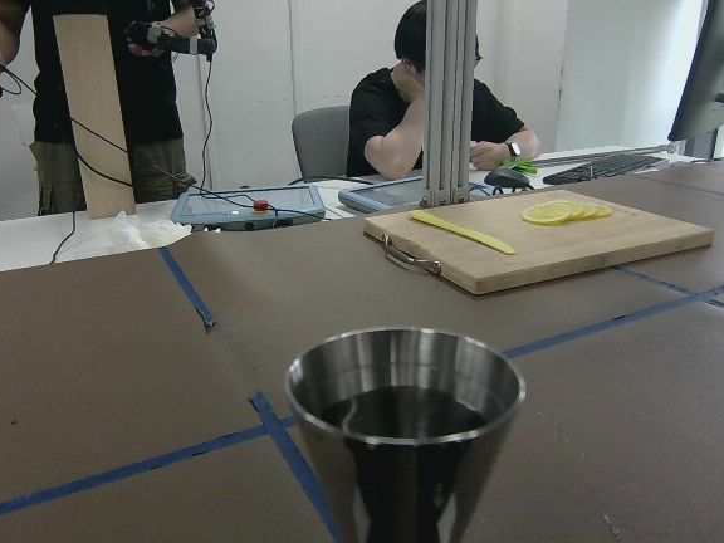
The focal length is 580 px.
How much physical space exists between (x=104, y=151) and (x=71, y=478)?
3.283 feet

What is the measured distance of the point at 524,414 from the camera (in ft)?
1.21

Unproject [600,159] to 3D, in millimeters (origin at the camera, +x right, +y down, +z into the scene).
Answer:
(674, -319, 1662)

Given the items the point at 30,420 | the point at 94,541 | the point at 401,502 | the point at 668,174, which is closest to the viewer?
the point at 401,502

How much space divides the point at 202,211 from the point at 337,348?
0.97m

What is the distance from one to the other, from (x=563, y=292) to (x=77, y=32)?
1.03 m

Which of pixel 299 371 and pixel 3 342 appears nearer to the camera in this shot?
pixel 299 371

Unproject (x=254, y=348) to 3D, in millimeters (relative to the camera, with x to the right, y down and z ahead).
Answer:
(-83, 60, 453)

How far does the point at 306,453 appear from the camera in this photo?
33.6cm

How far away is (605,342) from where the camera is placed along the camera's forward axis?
0.46 metres

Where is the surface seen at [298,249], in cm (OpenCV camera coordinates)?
(-7.4, -2.6, 67.7)

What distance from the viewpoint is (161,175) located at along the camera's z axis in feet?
5.27

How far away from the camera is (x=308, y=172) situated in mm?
2002

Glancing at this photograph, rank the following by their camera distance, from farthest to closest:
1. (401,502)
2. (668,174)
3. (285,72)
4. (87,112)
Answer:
(285,72) → (87,112) → (668,174) → (401,502)

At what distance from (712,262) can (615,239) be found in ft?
0.32

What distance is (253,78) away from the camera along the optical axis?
2.56m

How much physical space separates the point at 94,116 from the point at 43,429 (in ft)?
3.12

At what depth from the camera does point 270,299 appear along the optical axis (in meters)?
0.54

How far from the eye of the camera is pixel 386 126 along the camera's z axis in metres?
1.57

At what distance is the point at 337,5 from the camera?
8.636 ft

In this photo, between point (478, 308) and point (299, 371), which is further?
point (478, 308)

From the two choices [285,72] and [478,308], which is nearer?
[478,308]

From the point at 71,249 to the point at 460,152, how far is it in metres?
0.69
